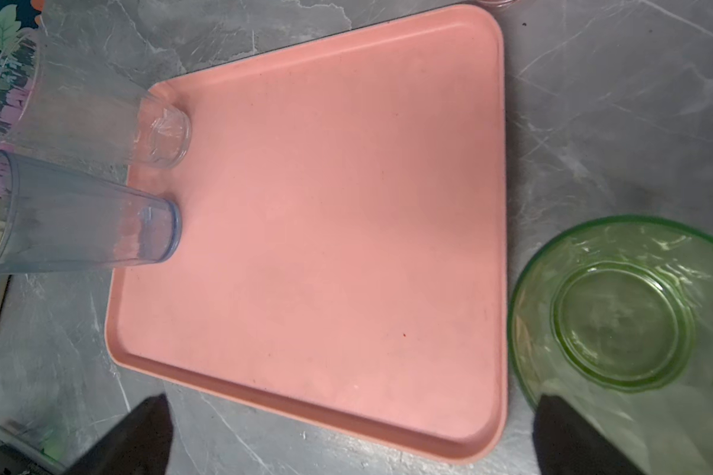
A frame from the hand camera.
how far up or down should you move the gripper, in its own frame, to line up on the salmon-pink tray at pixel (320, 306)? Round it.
12 cm down.

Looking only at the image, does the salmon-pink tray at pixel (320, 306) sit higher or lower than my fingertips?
Higher.

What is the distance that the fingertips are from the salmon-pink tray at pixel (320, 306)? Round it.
20 cm.

